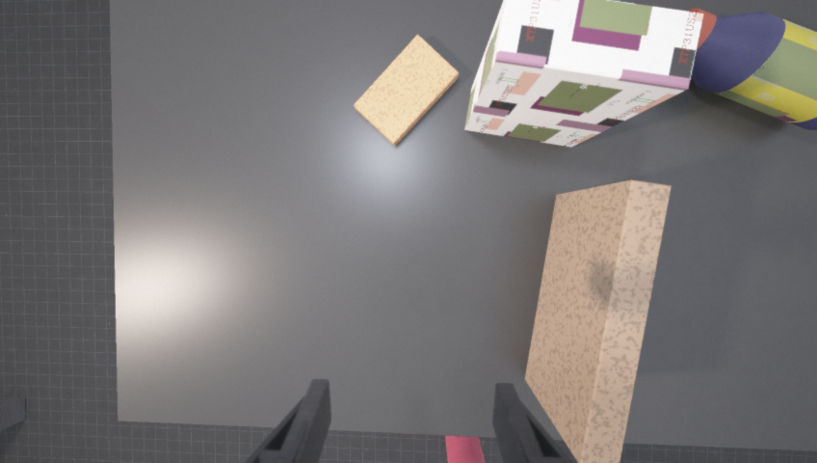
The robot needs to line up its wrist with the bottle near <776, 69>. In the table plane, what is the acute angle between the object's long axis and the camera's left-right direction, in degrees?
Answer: 23
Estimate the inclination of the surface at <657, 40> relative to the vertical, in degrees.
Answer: 90
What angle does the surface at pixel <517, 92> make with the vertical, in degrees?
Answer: 0
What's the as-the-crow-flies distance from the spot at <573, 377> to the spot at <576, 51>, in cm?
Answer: 17.9
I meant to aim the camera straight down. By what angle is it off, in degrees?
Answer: 3
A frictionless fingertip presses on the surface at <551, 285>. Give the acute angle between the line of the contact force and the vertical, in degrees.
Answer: 90
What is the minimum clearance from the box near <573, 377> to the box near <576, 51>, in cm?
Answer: 4.0
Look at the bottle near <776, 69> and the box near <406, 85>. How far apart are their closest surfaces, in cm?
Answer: 15.1
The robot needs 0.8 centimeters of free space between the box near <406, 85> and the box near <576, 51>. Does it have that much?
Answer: yep
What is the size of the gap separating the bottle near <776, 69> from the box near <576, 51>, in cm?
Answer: 5.9
